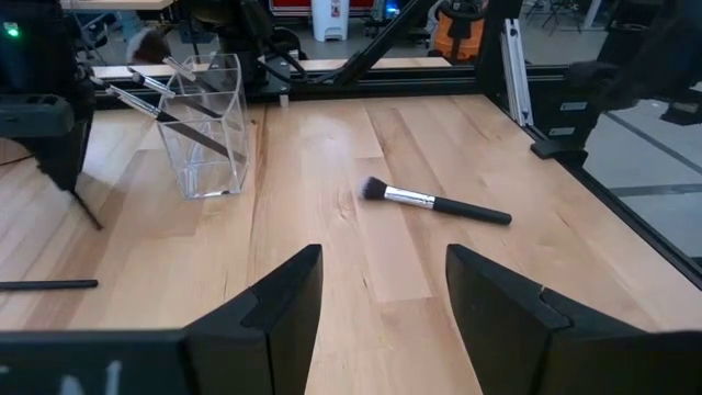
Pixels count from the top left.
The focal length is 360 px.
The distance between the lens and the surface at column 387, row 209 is 33.1 centimetres.
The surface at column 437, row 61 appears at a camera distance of 64.8 centimetres.
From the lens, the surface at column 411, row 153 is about 41.1 centimetres away.
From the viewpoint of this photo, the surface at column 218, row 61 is 41.8 centimetres away.
